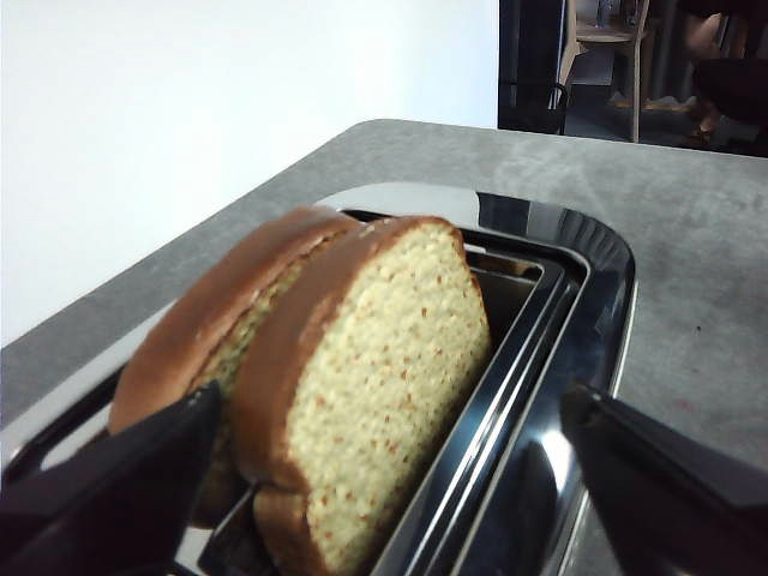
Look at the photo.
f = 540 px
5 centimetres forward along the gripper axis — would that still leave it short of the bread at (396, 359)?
nope

